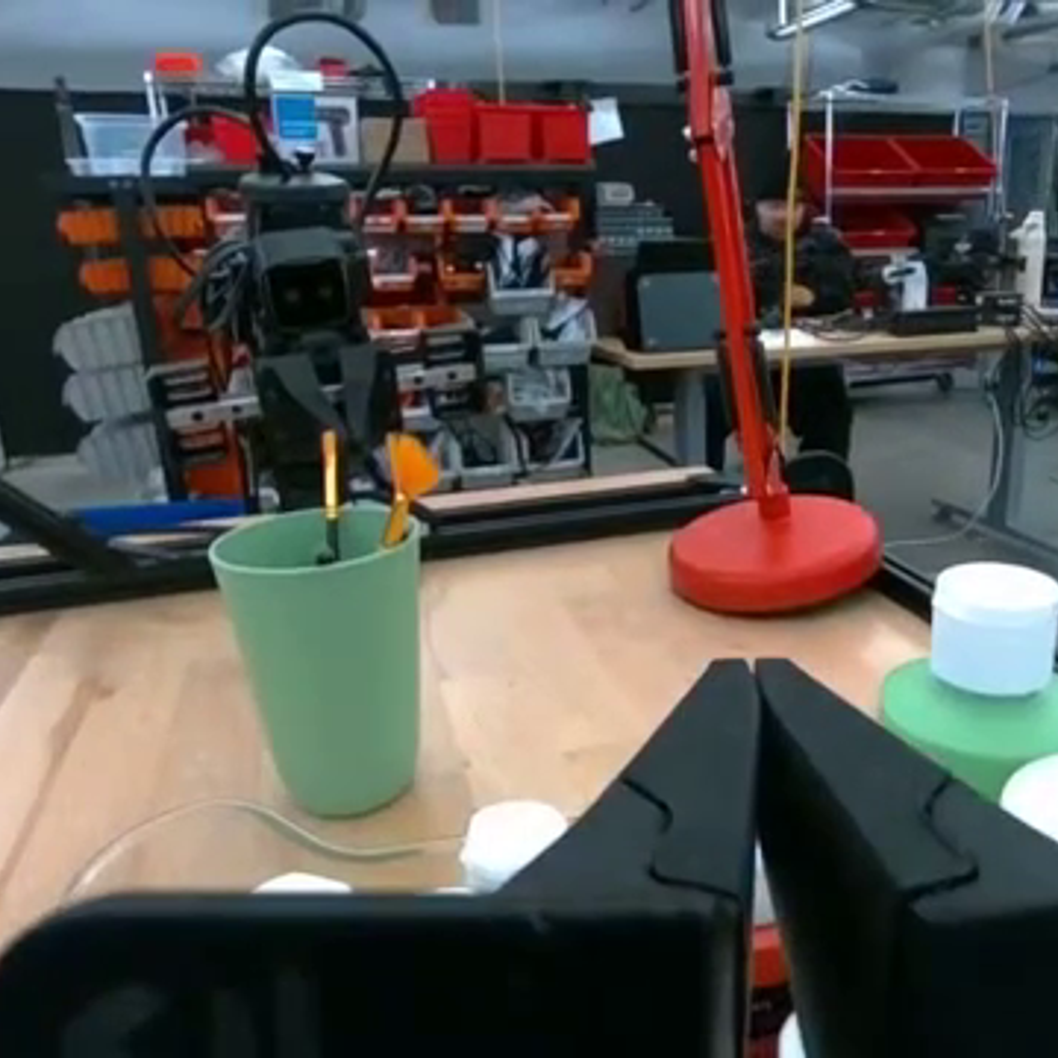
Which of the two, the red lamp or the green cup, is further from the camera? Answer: The red lamp sits farther back.
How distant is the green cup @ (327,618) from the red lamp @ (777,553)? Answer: It's about 326 millimetres.
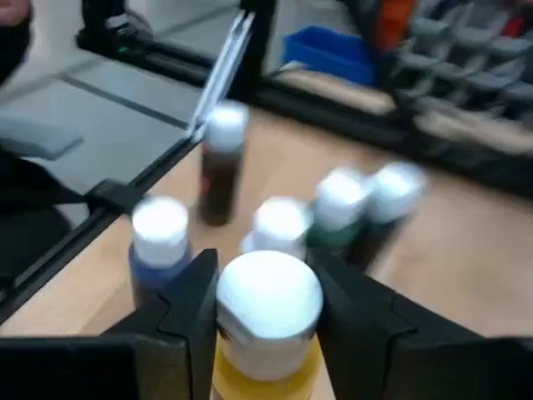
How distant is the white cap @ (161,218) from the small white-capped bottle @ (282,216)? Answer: It's about 59 millimetres.
